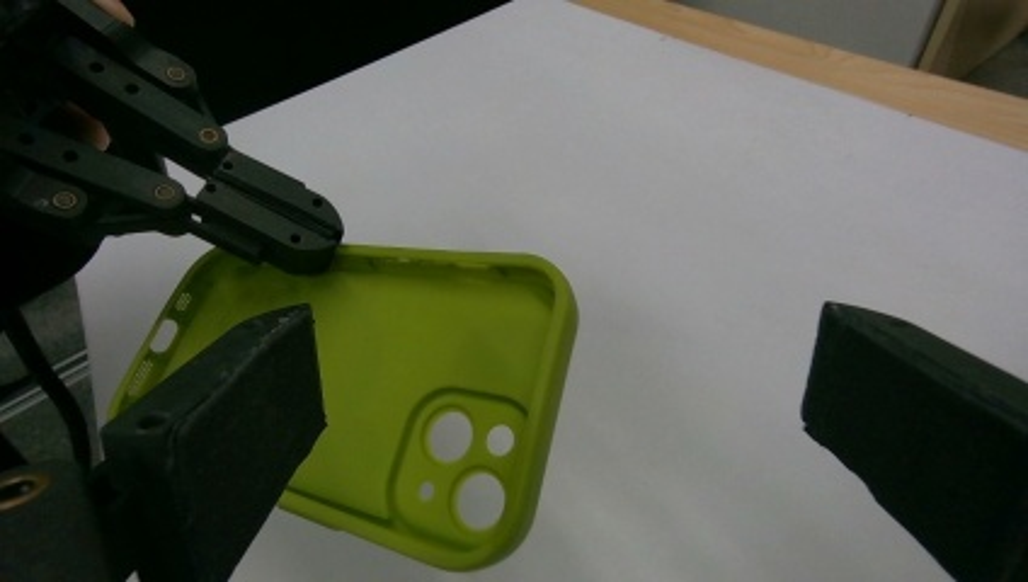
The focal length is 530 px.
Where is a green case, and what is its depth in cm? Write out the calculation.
Position in the image: (444, 326)
Endpoints: (302, 514), (399, 250)
Size in the image = √((399 − 302)² + (514 − 250)²) = 281 px
Physical size ≈ 7.5 cm
Depth = focal length × physical size / size in the image = 530 × 7.5 / 281 = 14.1 cm
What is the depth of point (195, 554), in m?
0.061
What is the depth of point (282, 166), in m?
0.415
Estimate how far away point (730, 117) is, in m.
0.371
